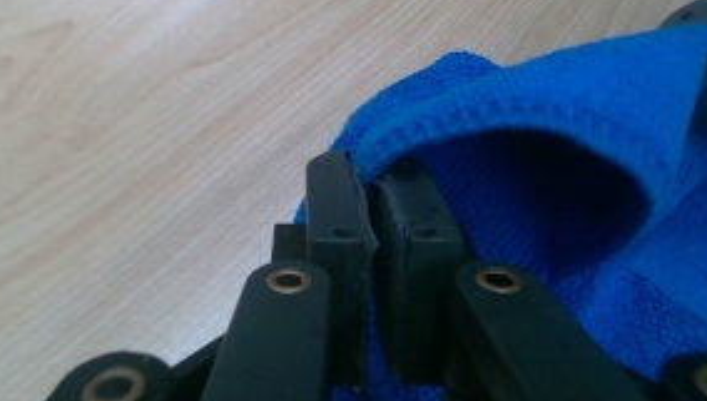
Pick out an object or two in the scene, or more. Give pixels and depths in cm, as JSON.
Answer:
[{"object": "cloth", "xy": [578, 115], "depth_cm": 8.5}]

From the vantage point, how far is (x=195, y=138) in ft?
0.572

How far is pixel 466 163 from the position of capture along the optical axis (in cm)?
12.9

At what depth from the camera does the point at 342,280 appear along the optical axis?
0.079 metres

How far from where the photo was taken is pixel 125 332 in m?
0.146

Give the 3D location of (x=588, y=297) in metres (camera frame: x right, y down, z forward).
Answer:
(0.061, 0.025, 0.148)

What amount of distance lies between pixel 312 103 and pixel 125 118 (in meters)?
0.064

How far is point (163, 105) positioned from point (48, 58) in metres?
0.048

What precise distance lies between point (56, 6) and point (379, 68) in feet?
0.413

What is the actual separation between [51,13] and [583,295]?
0.203 meters

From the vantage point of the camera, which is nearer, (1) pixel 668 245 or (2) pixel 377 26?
(1) pixel 668 245

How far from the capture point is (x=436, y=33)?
0.205m

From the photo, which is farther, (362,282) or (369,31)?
(369,31)

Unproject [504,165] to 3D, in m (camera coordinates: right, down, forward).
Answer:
(0.038, -0.009, 0.140)

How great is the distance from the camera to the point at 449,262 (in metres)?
0.079

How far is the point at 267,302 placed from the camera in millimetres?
68

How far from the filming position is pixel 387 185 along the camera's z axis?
9.4 cm

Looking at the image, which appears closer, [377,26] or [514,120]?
[514,120]
